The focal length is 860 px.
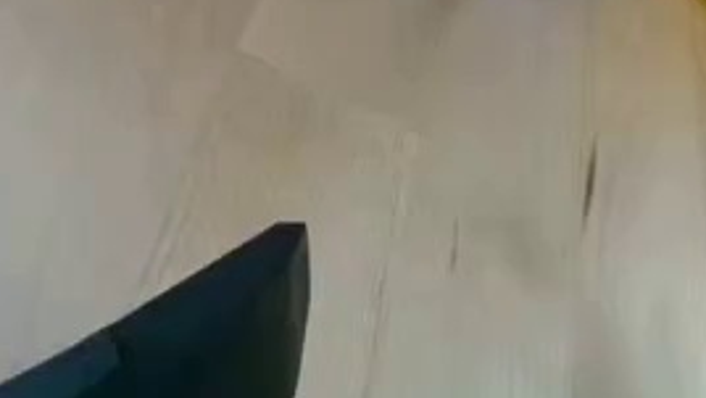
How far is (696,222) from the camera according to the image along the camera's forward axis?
235 millimetres

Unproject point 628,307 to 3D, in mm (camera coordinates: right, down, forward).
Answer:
(68, 26, 208)

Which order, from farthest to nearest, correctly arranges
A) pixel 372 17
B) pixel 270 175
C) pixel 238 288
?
pixel 372 17
pixel 270 175
pixel 238 288

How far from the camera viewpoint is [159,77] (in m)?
0.17

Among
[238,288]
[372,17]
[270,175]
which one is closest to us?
[238,288]

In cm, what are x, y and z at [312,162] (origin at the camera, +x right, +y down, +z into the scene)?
(-0.8, -0.8, 18.3)

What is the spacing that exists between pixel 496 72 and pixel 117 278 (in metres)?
0.11

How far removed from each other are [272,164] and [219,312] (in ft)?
0.33

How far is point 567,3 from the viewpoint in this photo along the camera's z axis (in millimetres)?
251

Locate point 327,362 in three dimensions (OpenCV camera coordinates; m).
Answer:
(-0.004, 0.030, 0.165)

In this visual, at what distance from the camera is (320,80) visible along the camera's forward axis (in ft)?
0.64

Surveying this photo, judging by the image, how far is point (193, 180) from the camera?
0.554 feet

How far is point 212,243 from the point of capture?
165mm

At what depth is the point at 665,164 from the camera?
0.786ft

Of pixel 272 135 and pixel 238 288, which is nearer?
pixel 238 288

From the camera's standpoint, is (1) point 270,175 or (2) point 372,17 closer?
(1) point 270,175

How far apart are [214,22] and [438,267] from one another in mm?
72

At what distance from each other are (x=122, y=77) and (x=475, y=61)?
9.2 centimetres

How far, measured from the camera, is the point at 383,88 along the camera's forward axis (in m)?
0.20

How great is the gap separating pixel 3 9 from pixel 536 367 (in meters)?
0.13

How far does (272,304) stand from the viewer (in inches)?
3.56
